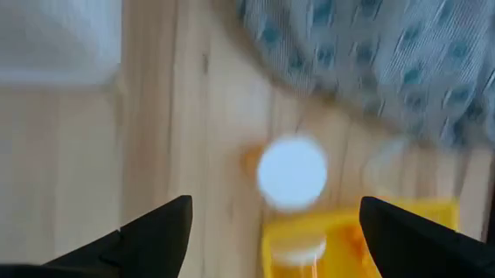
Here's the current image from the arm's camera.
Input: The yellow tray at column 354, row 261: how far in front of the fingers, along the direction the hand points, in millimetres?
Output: 106
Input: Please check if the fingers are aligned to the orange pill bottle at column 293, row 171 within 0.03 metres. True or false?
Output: True.
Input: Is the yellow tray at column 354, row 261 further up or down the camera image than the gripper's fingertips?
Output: Down.
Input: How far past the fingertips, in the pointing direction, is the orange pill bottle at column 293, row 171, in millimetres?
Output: 64
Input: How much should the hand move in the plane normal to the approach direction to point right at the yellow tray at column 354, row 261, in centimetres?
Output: 8.1 to the right, 11.6 down
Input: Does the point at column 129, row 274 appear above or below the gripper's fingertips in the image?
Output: Below.
